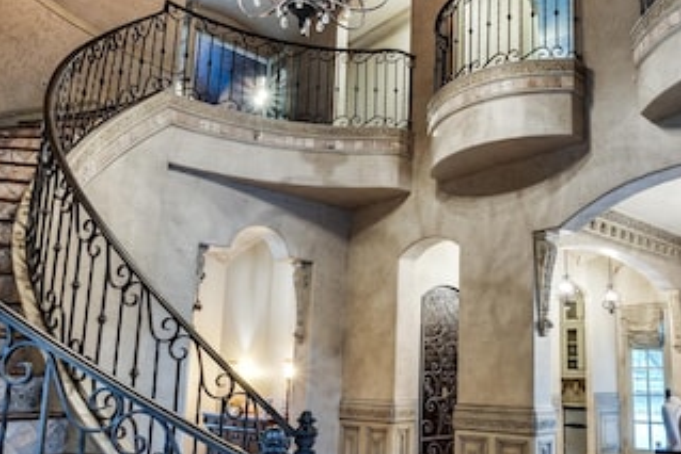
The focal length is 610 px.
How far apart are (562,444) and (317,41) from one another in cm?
661

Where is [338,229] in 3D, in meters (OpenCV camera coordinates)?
(0.03, 0.04, 6.65)

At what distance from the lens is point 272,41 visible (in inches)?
244

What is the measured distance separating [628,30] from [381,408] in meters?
3.95

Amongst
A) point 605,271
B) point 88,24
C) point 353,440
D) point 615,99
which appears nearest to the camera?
point 615,99

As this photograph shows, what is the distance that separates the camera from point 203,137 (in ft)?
19.6

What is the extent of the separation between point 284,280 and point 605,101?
6.24m

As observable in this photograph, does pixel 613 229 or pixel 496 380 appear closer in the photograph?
pixel 496 380

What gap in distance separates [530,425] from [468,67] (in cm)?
295

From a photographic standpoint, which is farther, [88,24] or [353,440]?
[88,24]

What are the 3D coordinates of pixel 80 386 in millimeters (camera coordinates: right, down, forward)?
(-1066, 697, 2872)

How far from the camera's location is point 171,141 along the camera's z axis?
586 centimetres

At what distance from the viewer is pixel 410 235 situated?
5.87 meters

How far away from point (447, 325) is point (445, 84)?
8.32 feet

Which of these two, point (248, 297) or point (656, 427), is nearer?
point (656, 427)

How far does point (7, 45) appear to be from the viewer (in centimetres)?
654

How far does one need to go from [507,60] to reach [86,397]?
11.9 feet

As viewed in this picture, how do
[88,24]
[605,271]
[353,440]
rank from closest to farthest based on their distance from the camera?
1. [353,440]
2. [88,24]
3. [605,271]

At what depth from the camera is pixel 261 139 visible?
6081mm

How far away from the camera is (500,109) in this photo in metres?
4.58

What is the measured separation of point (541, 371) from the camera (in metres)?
4.48

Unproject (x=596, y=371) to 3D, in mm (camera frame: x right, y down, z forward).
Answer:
(3736, 2123, 8199)

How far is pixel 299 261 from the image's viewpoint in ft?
21.0
